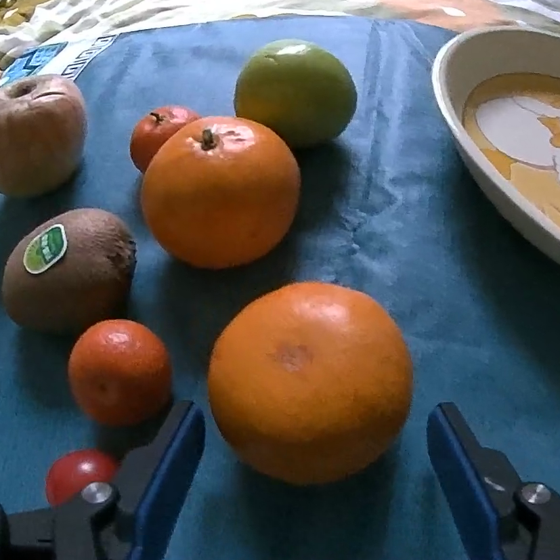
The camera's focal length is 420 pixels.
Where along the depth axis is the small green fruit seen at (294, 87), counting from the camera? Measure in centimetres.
Close to 15.6cm.

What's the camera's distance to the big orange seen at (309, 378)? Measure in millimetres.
Maybe 97mm.

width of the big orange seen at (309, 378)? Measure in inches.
Maybe 2.1in.

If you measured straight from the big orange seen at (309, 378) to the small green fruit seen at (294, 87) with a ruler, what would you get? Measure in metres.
Around 0.122m.

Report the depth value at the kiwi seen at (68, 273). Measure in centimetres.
Around 12.9cm.

